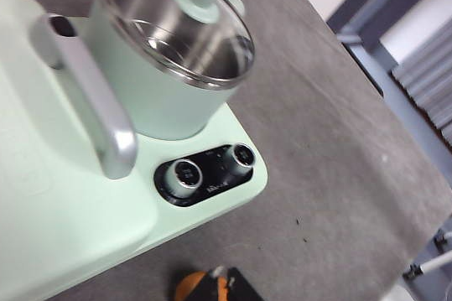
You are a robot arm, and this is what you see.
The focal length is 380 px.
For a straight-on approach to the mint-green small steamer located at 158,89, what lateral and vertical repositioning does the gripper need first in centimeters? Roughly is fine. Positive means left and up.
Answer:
6, 4
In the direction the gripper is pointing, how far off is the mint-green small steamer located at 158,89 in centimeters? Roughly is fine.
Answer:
23
